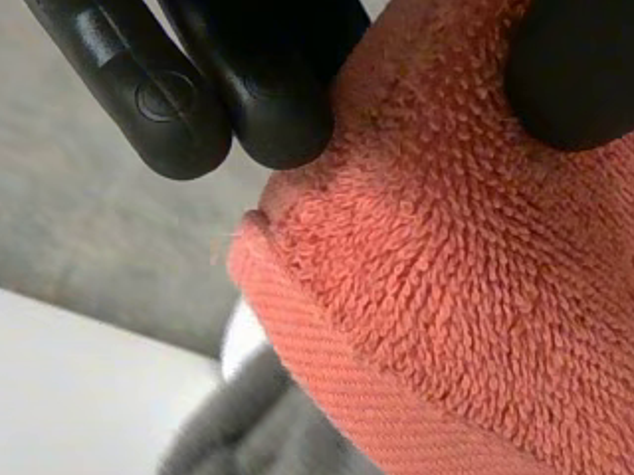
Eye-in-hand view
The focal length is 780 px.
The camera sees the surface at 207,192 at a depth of 623 mm.
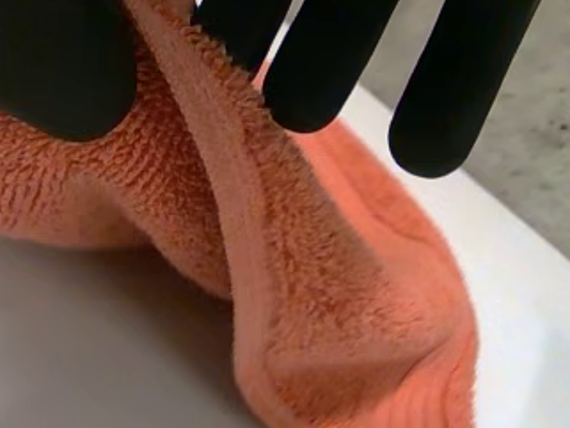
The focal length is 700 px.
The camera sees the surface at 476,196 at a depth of 566 mm.
